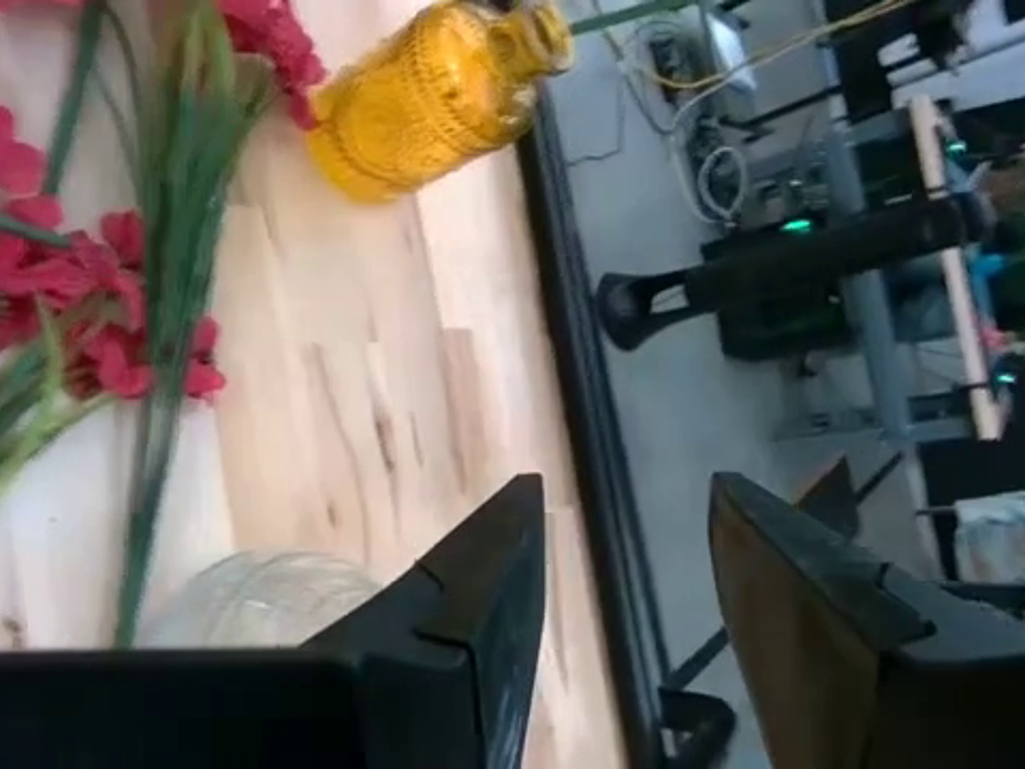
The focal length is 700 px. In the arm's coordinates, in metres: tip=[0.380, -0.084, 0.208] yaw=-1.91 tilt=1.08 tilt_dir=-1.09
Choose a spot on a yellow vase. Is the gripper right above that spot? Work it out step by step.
Yellow vase: pixel (428, 105)
Going straight down, the gripper lands at: (105, 576)
Offset right in the picture: about 0.055 m
Offset up in the picture: about 0.191 m
Picture right, in the arm's axes = (cos(yaw), sin(yaw)) = (cos(-1.91), sin(-1.91)) = (-0.333, -0.943)
Picture up, in the arm's axes = (-sin(yaw), cos(yaw)) = (0.943, -0.333)
Move = offset right * picture right + offset up * picture up = 0.055 * (-0.333, -0.943) + 0.191 * (0.943, -0.333) = (0.162, -0.115) m
Goal = tip + move = (0.380, -0.084) + (0.162, -0.115) = (0.542, -0.199) m
Length of the move = sqrt(0.162^2 + (-0.115)^2) = 0.199 m
Lined up (within 0.02 m)? 0.199 >= 0.02, so no
